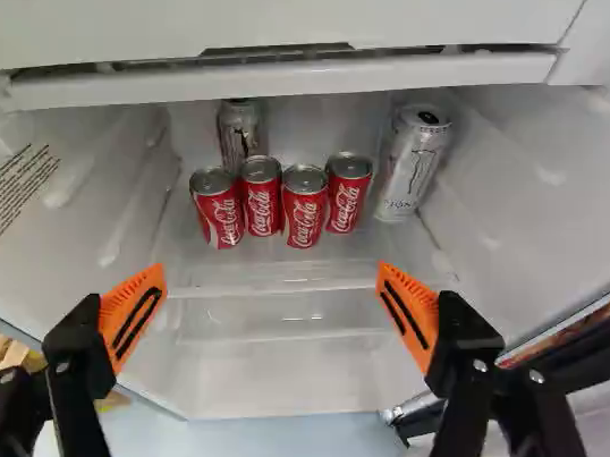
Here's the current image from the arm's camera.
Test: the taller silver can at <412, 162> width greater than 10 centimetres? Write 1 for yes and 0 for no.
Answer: 0
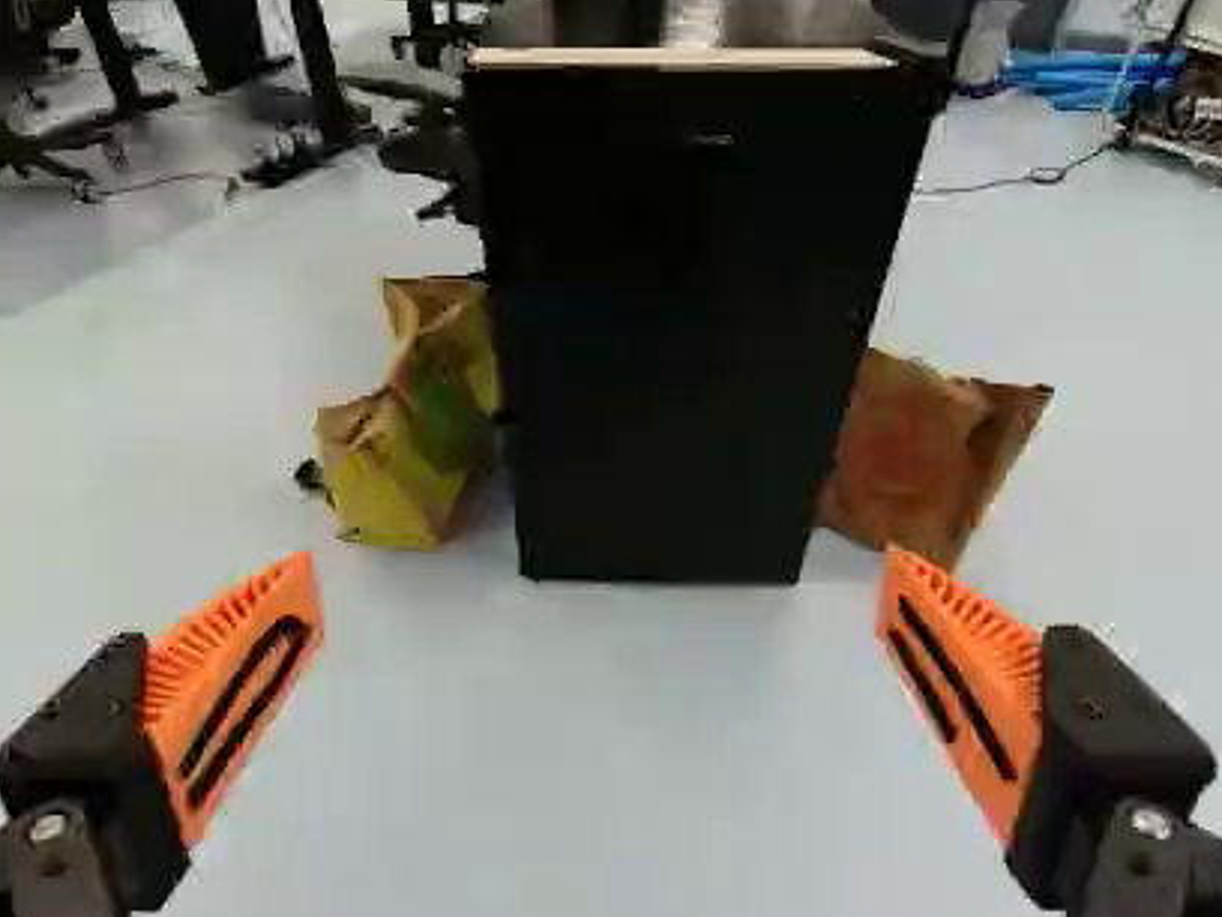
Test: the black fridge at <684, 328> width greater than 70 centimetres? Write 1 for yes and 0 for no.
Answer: 0
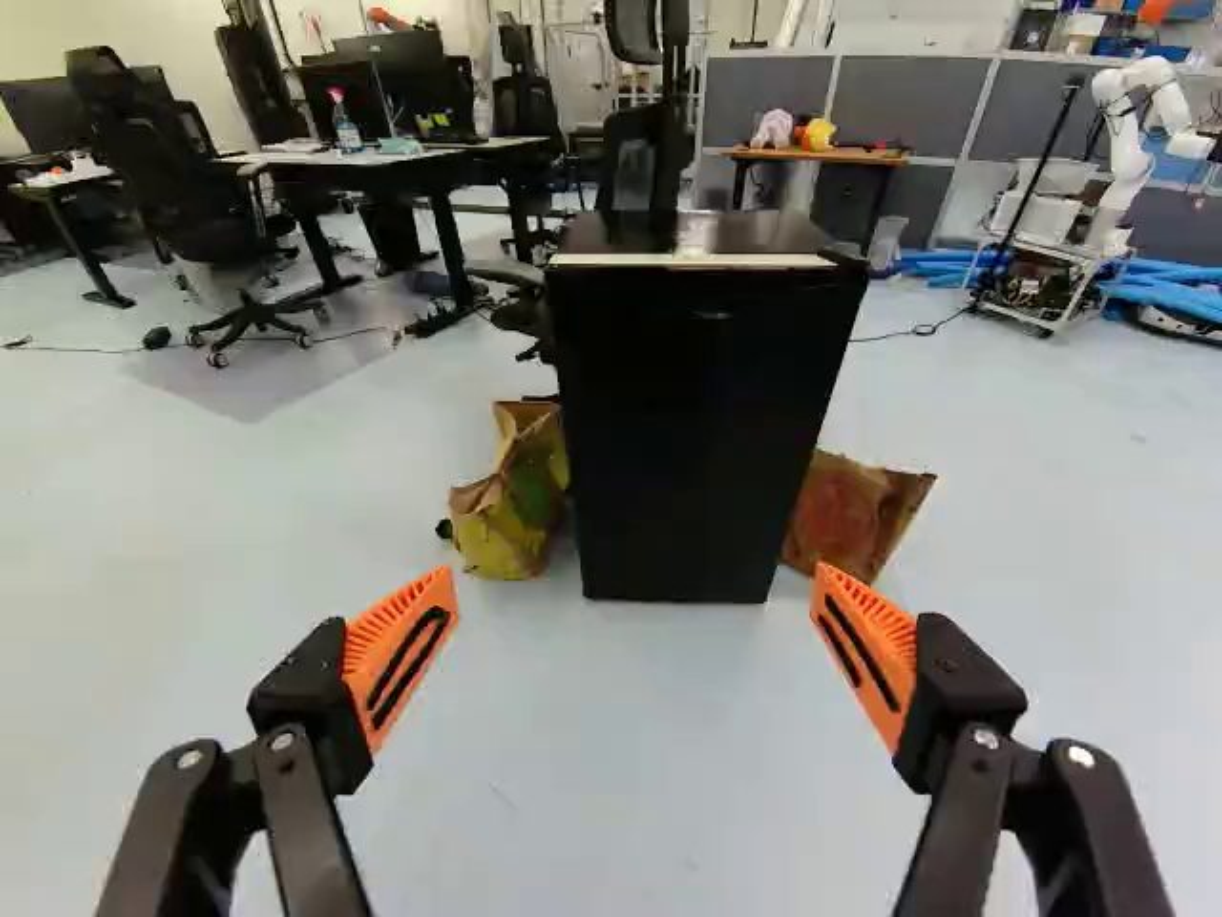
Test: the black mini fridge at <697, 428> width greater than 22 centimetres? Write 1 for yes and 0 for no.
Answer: 1
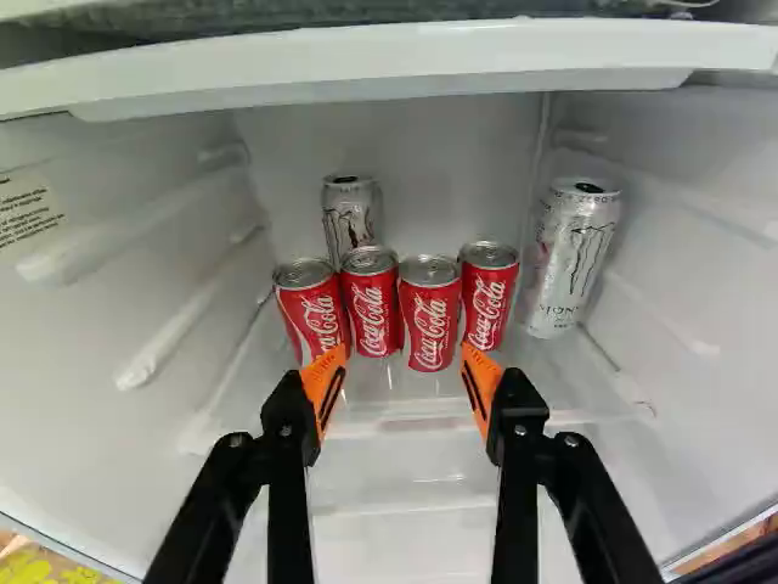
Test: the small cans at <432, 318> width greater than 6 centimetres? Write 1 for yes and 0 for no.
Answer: 0
